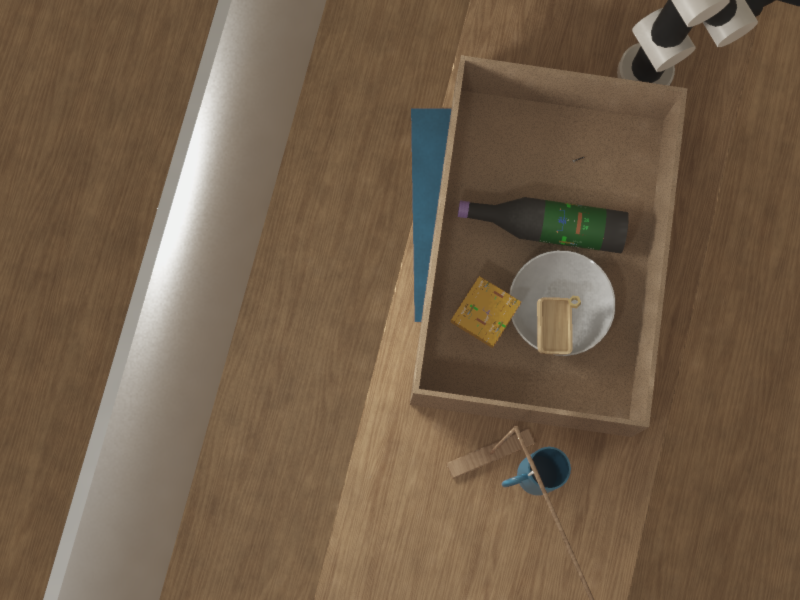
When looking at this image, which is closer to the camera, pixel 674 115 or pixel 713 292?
pixel 674 115

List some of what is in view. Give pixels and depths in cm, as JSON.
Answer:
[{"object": "bowl", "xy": [565, 283], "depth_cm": 287.2}, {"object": "box", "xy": [485, 312], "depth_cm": 278.6}]

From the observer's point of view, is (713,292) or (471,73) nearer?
(471,73)

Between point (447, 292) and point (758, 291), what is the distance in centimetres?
116.4

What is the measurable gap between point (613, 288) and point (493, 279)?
0.716ft

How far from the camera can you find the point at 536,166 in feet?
9.566

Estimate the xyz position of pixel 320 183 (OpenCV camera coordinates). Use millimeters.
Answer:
(-188, -276, 3764)

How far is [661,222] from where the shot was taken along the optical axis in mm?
2795

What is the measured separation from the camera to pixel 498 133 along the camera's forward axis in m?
2.925

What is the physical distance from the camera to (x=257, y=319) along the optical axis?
3700 millimetres

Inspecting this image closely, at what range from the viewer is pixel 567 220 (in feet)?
9.254

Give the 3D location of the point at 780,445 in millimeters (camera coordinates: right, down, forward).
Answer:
(882, 337, 3684)

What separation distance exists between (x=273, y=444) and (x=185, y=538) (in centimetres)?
29.0

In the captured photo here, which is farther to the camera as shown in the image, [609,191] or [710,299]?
[710,299]

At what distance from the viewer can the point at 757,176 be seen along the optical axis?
3.800 meters

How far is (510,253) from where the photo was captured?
288.4 centimetres

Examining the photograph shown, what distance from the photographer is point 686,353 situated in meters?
3.717

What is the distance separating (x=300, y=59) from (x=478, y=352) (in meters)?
1.075
